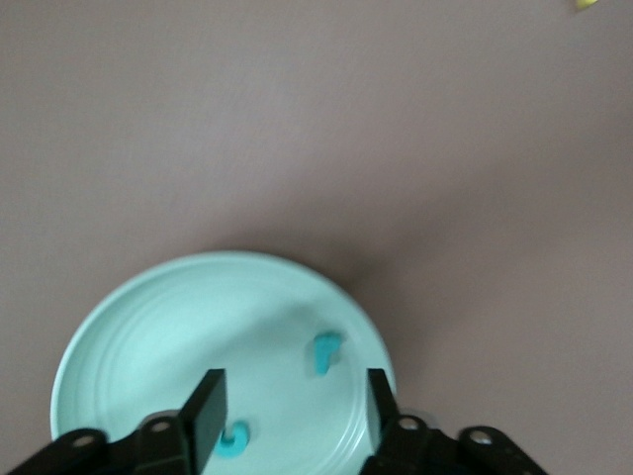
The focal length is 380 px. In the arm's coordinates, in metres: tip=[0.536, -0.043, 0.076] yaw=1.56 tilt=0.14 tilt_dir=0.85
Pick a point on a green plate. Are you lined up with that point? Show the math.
Green plate: pixel (295, 345)
Where the gripper would land: (289, 318)
Offset right in the picture ≈ 0.002 m
Offset up in the picture ≈ -0.019 m
Picture right, in the arm's axes = (cos(yaw), sin(yaw)) = (cos(1.56), sin(1.56)) = (0.011, 1.000)
Picture up, in the arm's axes = (-sin(yaw), cos(yaw)) = (-1.000, 0.011)
Move = offset right × picture right + offset up × picture up = 0.002 × (0.011, 1.000) + (-0.019) × (-1.000, 0.011) = (0.019, 0.002) m
Target = tip + move = (0.536, -0.043) + (0.019, 0.002) = (0.555, -0.041) m
Distance to move = √(0.019² + 0.002²) = 0.019 m
Lined up (within 0.02 m)? 0.019 < 0.02, so yes
